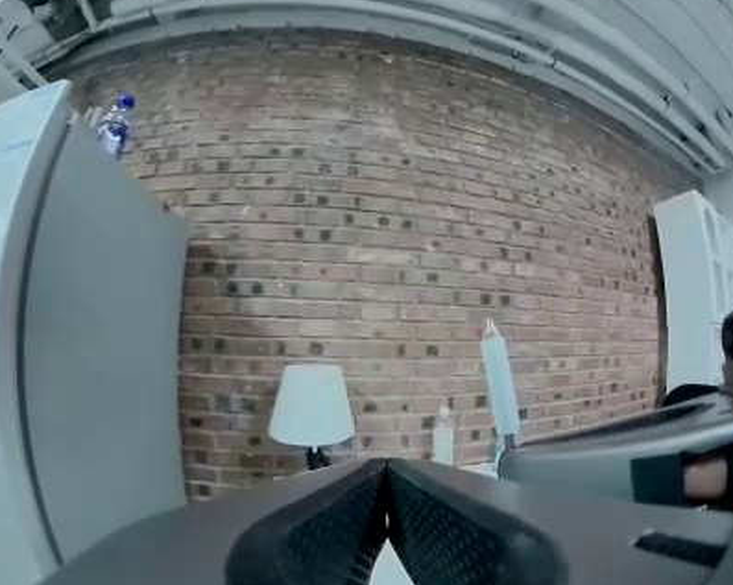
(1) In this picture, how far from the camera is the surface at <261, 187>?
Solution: approx. 86.6 centimetres
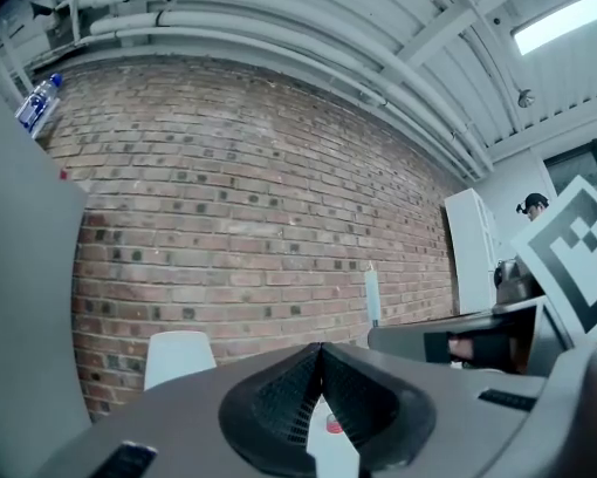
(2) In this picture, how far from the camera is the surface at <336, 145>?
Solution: approx. 91.9 centimetres
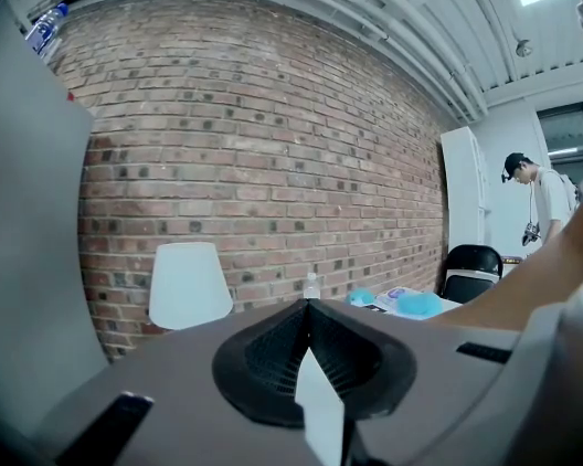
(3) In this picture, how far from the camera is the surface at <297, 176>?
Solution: approx. 61.1 centimetres
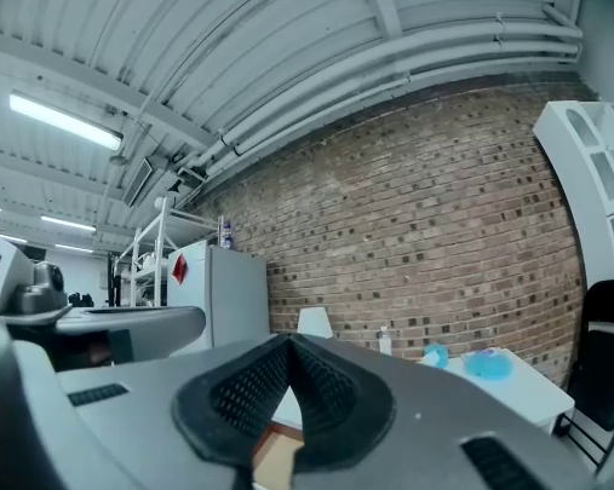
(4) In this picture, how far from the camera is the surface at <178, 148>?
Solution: approx. 173.1 centimetres
